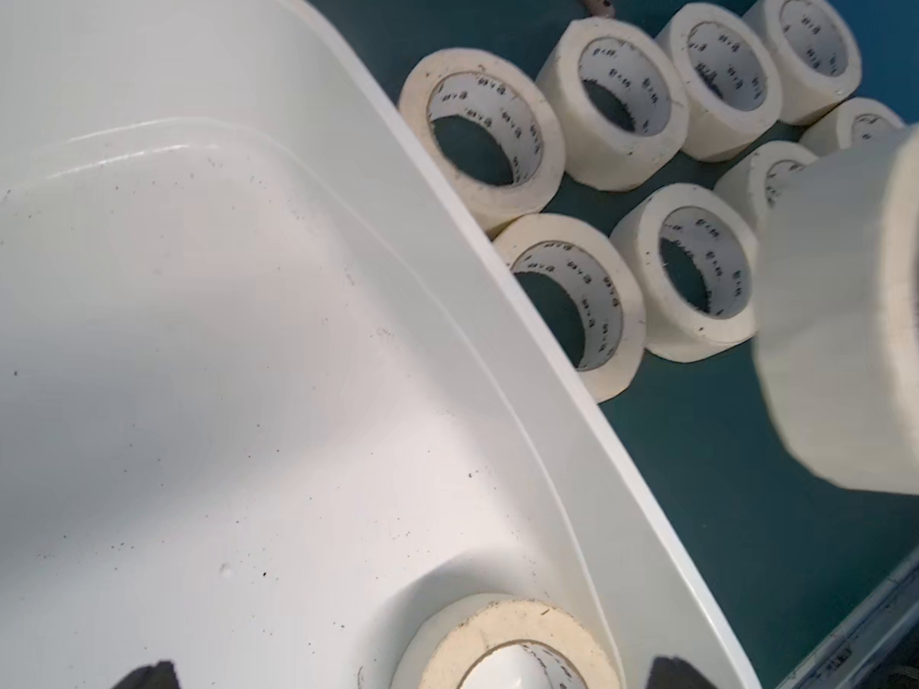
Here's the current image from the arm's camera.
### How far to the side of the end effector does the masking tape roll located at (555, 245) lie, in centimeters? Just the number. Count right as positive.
8.5

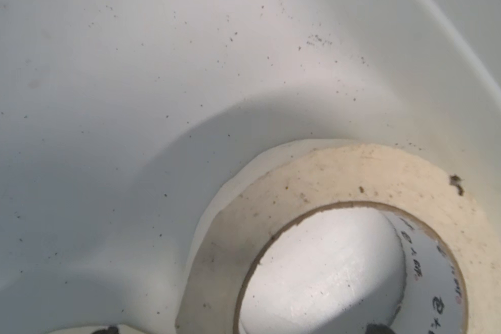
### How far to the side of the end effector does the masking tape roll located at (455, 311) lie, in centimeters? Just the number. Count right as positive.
7.6

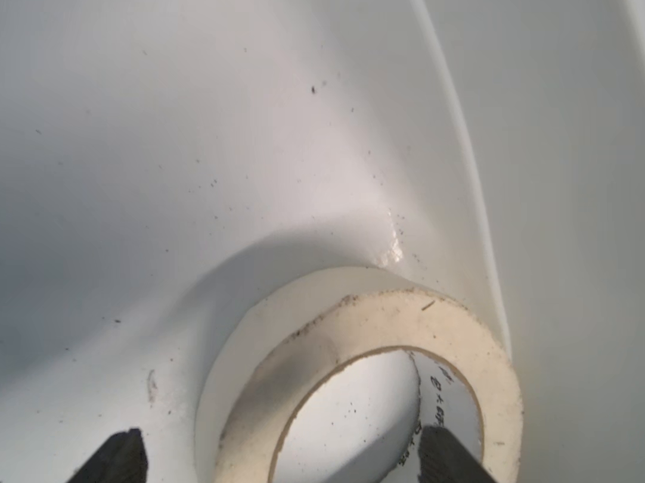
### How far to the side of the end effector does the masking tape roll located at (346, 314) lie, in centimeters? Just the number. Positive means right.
1.7

